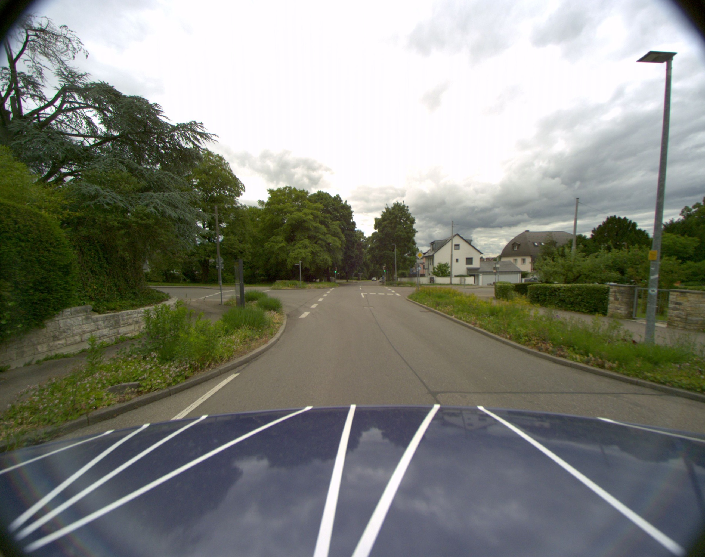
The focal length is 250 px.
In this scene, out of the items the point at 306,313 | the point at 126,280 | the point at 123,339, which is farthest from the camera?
the point at 306,313

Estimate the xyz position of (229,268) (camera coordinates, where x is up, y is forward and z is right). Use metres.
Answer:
(1.71, 32.44, -16.27)

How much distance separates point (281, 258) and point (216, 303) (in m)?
17.1

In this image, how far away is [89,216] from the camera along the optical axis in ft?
21.6

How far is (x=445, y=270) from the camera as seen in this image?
1552 inches

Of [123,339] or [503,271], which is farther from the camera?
[503,271]

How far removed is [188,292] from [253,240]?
16.1 meters

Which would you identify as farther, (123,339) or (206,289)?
(206,289)

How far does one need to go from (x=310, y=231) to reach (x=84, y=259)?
3092 centimetres

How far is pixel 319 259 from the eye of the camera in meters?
34.8

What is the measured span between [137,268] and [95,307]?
3.41 metres

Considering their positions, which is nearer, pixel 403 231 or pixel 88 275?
pixel 88 275

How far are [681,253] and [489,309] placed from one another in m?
62.4

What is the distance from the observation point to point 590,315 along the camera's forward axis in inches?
399

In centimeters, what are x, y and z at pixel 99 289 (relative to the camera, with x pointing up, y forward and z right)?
(-24, 693, -712)

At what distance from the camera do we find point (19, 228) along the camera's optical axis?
4.18 metres

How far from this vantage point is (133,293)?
8874 mm

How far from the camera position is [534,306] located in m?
13.2

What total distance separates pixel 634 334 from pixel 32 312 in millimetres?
14472

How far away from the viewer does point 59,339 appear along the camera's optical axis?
4.92m

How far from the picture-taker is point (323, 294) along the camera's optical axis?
2159 cm

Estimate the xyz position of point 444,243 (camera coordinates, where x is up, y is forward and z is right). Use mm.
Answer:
(7263, 47328, 17335)

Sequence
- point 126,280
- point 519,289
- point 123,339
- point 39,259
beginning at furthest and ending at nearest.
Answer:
point 519,289 > point 126,280 > point 123,339 > point 39,259
